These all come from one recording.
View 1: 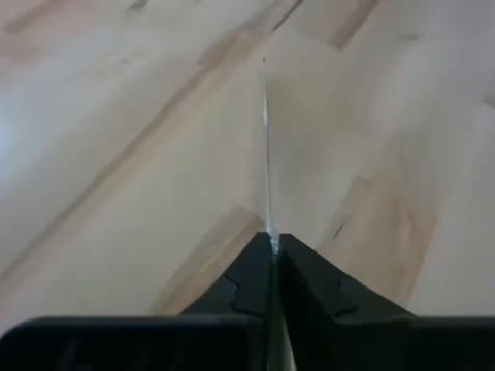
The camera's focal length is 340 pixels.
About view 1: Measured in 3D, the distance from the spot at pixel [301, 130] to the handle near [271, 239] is 3.6 in.
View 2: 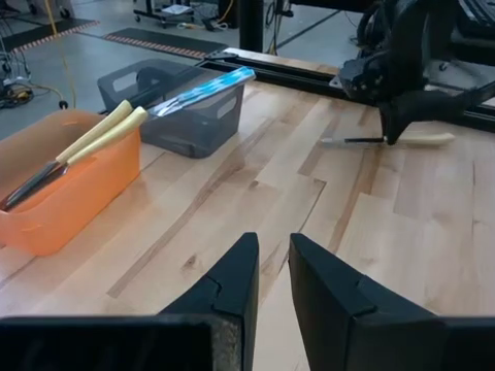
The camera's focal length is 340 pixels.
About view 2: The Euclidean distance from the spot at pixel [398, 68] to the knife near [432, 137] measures 7.0 in.
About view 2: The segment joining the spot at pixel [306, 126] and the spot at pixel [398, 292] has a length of 13.0 in.
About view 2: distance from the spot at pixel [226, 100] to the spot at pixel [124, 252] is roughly 10.0 in
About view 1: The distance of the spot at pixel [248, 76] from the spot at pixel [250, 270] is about 5.6 in.
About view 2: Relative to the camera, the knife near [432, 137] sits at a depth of 21.3 in.
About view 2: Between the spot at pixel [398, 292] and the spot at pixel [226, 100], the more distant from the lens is the spot at pixel [226, 100].
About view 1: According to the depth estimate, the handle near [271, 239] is 4.0 in from the camera.
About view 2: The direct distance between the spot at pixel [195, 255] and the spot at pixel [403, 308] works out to 11.7 in.
